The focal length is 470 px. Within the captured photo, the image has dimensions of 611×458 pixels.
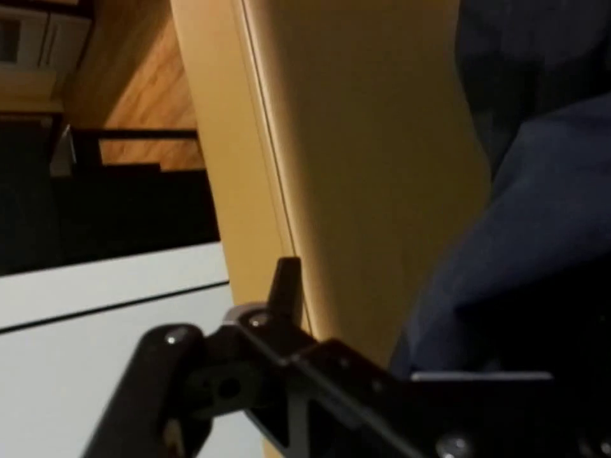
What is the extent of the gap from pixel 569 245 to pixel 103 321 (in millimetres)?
1327

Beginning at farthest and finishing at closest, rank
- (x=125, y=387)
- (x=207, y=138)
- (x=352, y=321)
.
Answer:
1. (x=207, y=138)
2. (x=352, y=321)
3. (x=125, y=387)

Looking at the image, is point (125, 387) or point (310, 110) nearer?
point (125, 387)

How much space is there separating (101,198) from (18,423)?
23.30 inches

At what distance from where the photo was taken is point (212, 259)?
1.435 m

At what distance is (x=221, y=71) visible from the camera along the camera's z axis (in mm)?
293

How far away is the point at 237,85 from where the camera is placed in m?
0.279

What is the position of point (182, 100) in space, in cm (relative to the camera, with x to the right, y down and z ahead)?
(-48.5, -51.2, 190.3)

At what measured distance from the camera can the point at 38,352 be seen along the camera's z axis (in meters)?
1.208

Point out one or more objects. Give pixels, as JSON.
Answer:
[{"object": "jersey", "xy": [583, 184]}]

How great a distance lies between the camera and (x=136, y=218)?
4.566 feet

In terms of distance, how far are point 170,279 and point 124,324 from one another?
0.546 ft

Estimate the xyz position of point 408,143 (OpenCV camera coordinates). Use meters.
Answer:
(0.065, -0.054, 0.292)

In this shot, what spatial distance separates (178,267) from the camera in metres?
1.385

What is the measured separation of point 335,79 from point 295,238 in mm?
97

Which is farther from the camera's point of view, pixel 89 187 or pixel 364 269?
pixel 89 187

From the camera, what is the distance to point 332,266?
0.258 metres

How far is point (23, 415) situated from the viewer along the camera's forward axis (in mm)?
1181
